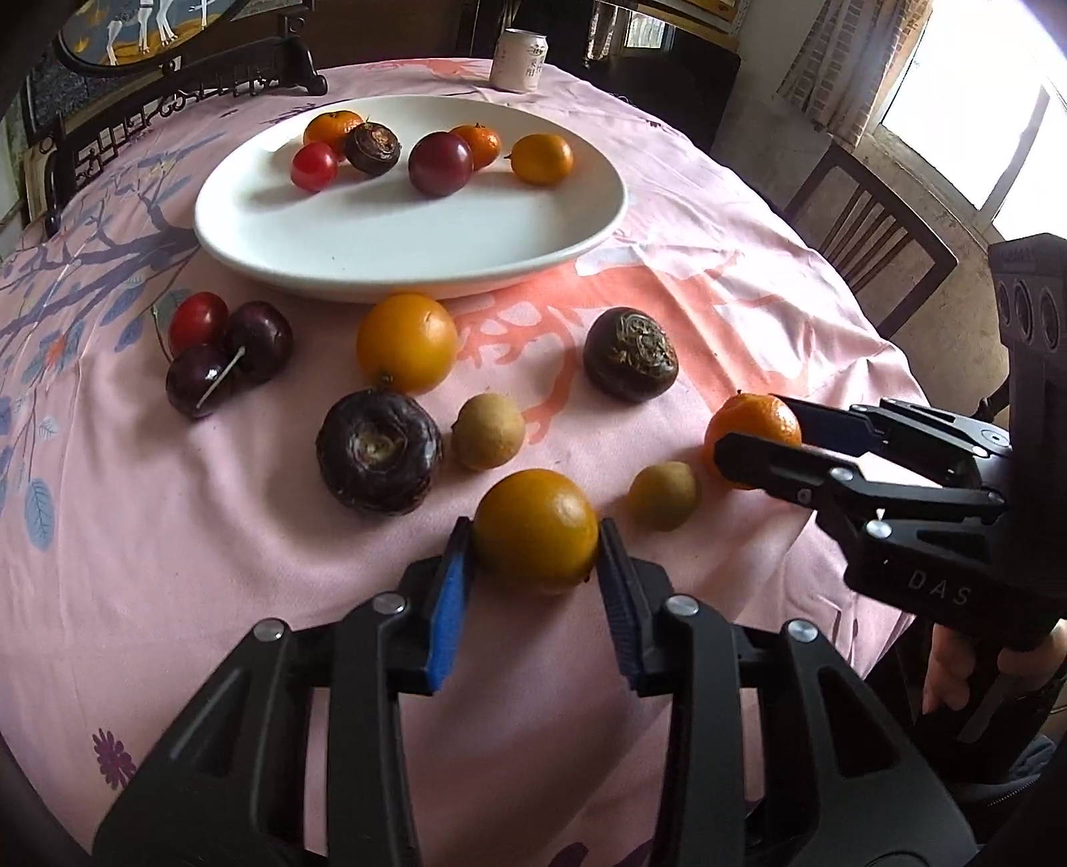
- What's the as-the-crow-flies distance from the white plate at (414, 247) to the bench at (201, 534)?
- 6.2 inches
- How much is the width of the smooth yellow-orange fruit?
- 1.3 inches
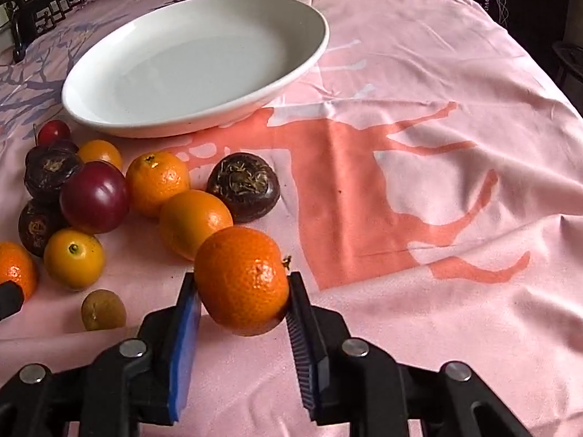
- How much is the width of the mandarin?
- 1.1 inches
